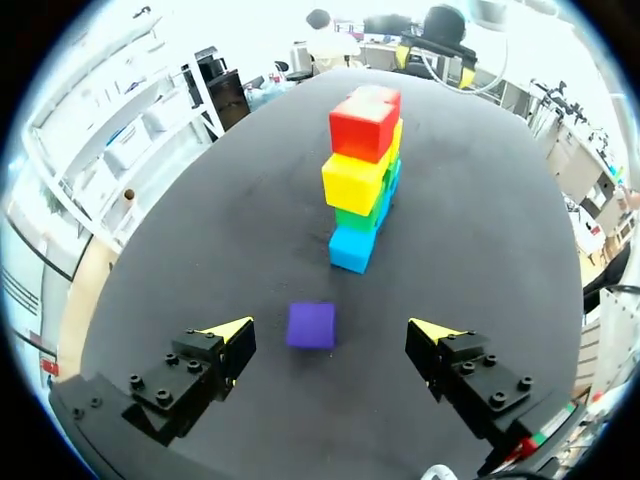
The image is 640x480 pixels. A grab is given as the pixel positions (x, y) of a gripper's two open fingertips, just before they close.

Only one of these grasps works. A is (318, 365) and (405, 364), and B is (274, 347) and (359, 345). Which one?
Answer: B

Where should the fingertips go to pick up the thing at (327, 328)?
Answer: [[282, 327], [350, 329]]

